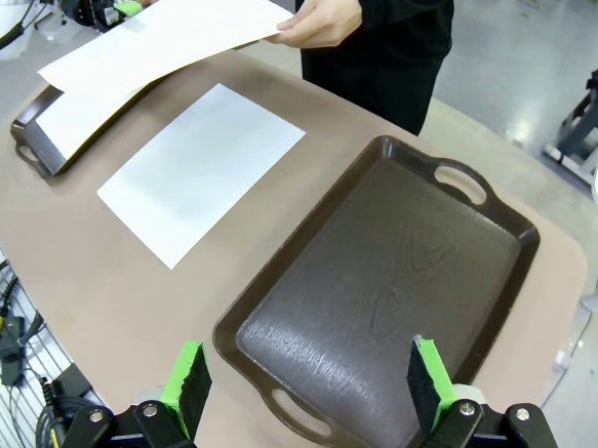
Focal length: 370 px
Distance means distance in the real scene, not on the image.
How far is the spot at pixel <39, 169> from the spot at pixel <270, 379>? As the crow flies, the spot at pixel <39, 169> to the spot at pixel <270, 379> is 53.3 centimeters.
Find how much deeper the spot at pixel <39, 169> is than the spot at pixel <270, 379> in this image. Subtracting the depth of the spot at pixel <270, 379> from that of the spot at pixel <39, 169> gives 16.4 centimeters.
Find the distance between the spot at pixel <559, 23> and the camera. From the look of it, the spot at pixel <559, 23> is 179.6 centimeters from the camera.
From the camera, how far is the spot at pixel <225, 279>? The spot at pixel <225, 279> is at a depth of 43.6 centimeters.
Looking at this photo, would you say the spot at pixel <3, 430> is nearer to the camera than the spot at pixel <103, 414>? Nope.
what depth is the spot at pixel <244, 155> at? Seen from the camera, the spot at pixel <244, 155> lies at a depth of 51.4 centimeters.
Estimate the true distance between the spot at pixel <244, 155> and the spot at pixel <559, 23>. The distance from the spot at pixel <244, 155> to the spot at pixel <559, 23> is 257.0 centimeters.
